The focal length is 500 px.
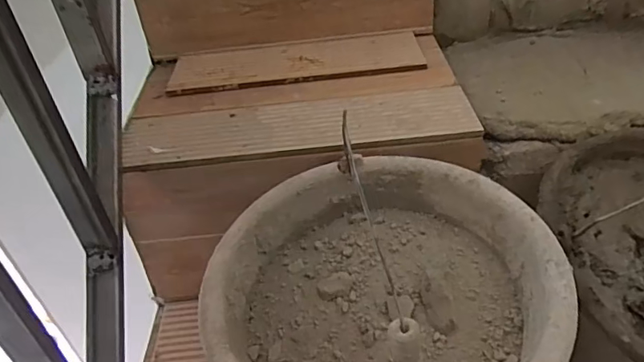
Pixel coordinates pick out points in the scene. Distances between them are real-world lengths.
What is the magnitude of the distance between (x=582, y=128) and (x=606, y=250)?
0.156 metres

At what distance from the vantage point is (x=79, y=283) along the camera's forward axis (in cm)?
48.7

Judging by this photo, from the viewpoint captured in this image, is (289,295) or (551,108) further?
(551,108)

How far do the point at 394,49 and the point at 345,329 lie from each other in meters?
0.401

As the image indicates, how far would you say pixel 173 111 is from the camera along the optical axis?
2.024 ft

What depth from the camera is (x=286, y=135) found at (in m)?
0.550

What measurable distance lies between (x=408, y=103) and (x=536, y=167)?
16.0cm

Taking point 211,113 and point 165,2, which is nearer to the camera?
point 211,113

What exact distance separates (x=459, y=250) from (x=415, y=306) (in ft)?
0.268

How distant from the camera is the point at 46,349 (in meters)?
0.366

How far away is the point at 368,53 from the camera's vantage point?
67.2cm

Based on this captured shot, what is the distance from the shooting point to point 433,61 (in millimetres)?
645

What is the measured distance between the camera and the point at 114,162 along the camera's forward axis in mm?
520

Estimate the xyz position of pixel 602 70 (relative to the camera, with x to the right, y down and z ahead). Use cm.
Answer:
(35.9, -14.2, 64.1)

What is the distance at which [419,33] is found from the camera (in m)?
0.714

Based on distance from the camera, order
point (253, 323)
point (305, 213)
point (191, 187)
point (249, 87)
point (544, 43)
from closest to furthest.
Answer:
point (253, 323), point (305, 213), point (191, 187), point (249, 87), point (544, 43)

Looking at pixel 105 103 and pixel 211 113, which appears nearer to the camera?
pixel 105 103

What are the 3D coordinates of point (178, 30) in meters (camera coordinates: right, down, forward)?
(-0.198, -0.208, 0.692)

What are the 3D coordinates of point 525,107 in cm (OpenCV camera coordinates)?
(24.0, -8.7, 59.2)

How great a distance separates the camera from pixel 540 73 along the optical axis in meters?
0.649

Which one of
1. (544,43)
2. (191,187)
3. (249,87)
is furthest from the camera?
(544,43)

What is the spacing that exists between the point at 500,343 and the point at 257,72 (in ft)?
1.432

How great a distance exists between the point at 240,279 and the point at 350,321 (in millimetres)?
106
